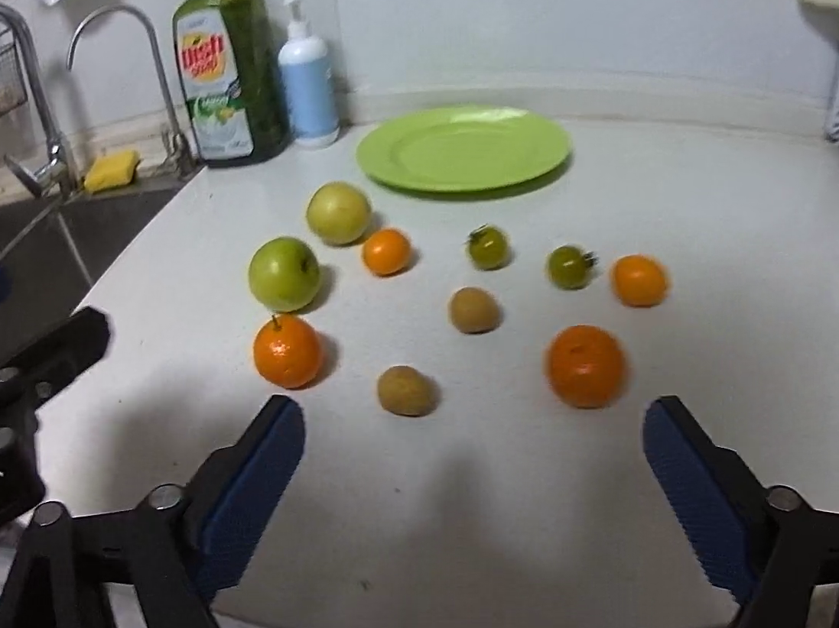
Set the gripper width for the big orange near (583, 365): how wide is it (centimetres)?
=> approx. 4.0 cm
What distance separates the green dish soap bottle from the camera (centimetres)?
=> approx. 41.7 cm
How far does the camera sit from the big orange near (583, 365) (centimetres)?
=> approx. 21.9 cm
